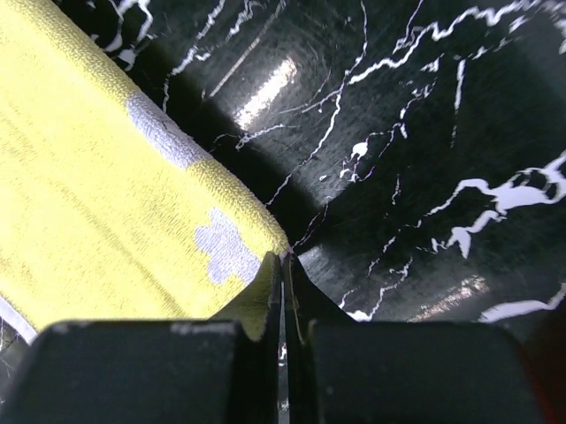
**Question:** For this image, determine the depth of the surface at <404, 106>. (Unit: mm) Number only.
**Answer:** 141

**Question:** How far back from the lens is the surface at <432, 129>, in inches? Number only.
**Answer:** 5.5

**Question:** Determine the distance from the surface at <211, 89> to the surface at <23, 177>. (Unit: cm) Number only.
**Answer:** 13.0

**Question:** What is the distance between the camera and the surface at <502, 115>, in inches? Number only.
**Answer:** 5.1

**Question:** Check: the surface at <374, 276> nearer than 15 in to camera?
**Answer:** yes

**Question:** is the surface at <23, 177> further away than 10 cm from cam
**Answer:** yes

